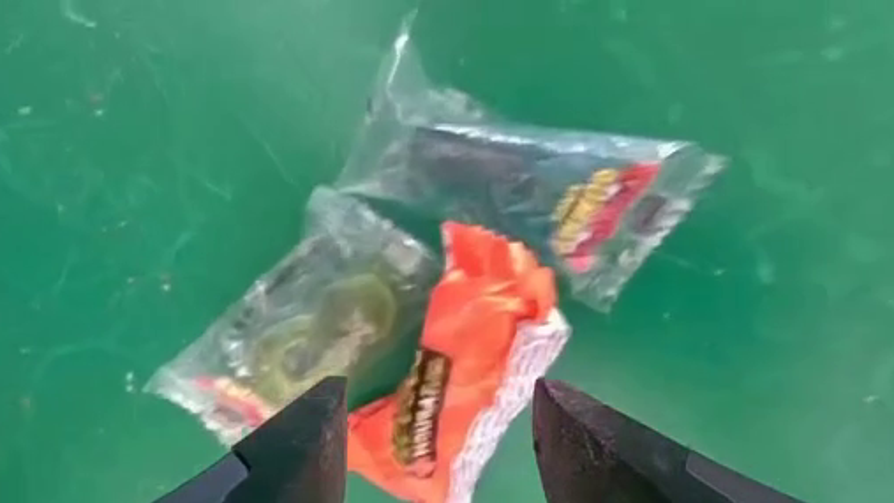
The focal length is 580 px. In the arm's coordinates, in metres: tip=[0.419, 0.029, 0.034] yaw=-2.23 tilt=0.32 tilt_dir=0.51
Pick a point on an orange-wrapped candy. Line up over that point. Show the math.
Orange-wrapped candy: at (425, 433)
Going straight down, the gripper lands at: (468, 392)
Offset right in the picture ≈ -0.009 m
Offset up in the picture ≈ -0.011 m
Picture right, in the arm's axes = (cos(yaw), sin(yaw)) = (cos(-2.23), sin(-2.23)) = (-0.612, -0.790)
Picture up, in the arm's axes = (-sin(yaw), cos(yaw)) = (0.790, -0.612)
Move = offset right * picture right + offset up * picture up = -0.009 * (-0.612, -0.790) + (-0.011) * (0.790, -0.612) = (-0.003, 0.014) m
Goal = tip + move = (0.419, 0.029) + (-0.003, 0.014) = (0.416, 0.043) m
Distance to move = sqrt((-0.003)^2 + 0.014^2) = 0.014 m
Lined up before the move (within 0.02 m)? 0.014 < 0.02, so yes
